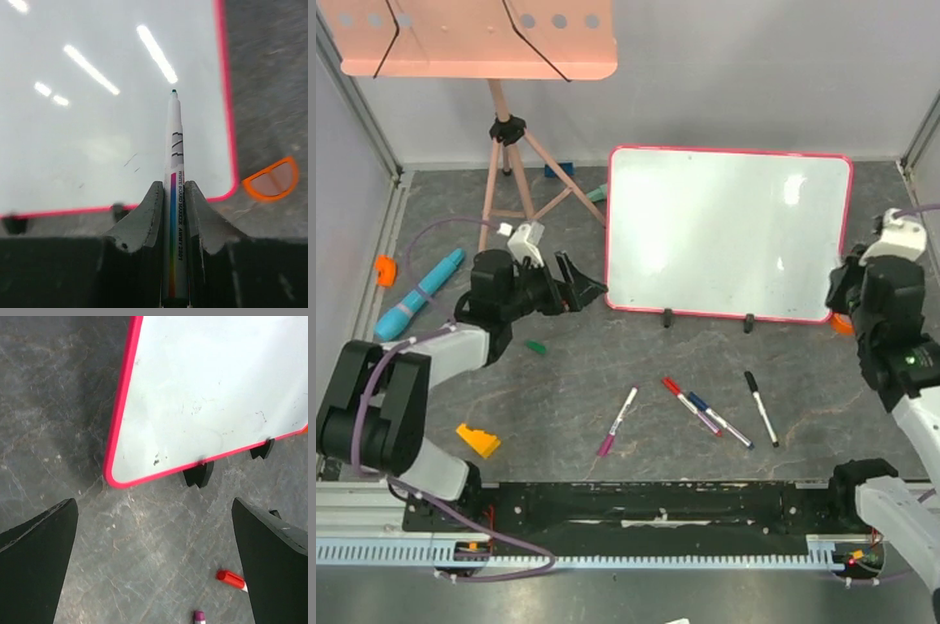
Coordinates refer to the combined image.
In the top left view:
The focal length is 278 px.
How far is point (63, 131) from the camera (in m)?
0.301
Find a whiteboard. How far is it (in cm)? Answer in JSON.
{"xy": [55, 109], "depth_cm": 28.8}
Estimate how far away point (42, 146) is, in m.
0.313
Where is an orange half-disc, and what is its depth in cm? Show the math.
Pixel: (271, 179)
Opposite edges: (249, 196), (298, 169)
Span in pixels = √((298 − 249)² + (196 − 169)²) = 56 px
Actual span ≈ 6.4 cm
Depth = focal length × actual span ÷ span in pixels = 278 × 6.4 ÷ 56 = 31.8 cm
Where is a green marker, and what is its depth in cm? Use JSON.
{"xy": [173, 145], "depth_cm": 14.9}
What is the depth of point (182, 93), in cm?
26.8
